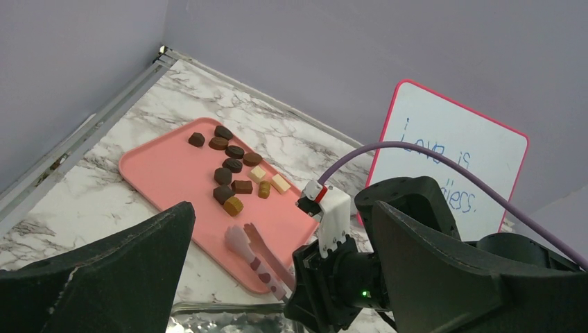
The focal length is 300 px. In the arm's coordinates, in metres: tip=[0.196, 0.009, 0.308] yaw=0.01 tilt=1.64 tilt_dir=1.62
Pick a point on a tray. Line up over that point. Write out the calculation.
Tray: at (166, 168)
Going straight down, the gripper lands: below the image
Gap right in the image ≈ -0.079 m
Gap up in the image ≈ 0.255 m
Image right, in the arm's axes = (cos(yaw), sin(yaw)) = (cos(0.01), sin(0.01)) = (1.000, 0.010)
Image up, in the arm's axes = (-sin(yaw), cos(yaw)) = (-0.010, 1.000)
Move = gap right · image right + gap up · image up = -0.079 · (1.000, 0.010) + 0.255 · (-0.010, 1.000) = (-0.082, 0.254) m
Goal = tip + move = (0.196, 0.009) + (-0.082, 0.254) = (0.114, 0.263) m
Distance to move = √((-0.082)² + 0.254²) = 0.267 m
Lined up before the move (within 0.02 m)? 0.267 ≥ 0.02, so no
